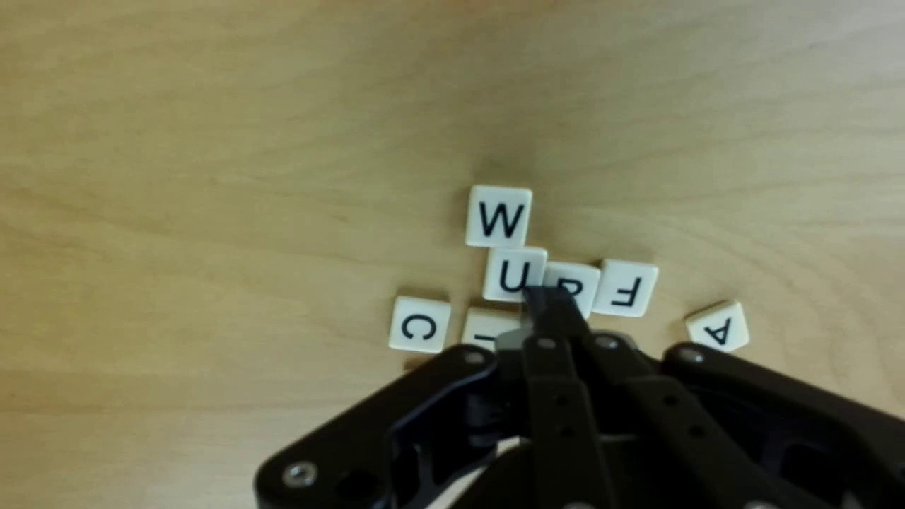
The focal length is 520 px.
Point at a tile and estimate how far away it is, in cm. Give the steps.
Pixel: (498, 203)
Edges: (496, 246), (501, 186)
Size in the image = √((501 − 496)² + (246 − 186)²) = 60 px
True size ≈ 1.9 cm
Depth = focal length × true size / size in the image = 520 × 1.9 / 60 = 16.5 cm
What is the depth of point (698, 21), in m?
0.14
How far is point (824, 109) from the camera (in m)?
0.15
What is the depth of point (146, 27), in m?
0.13
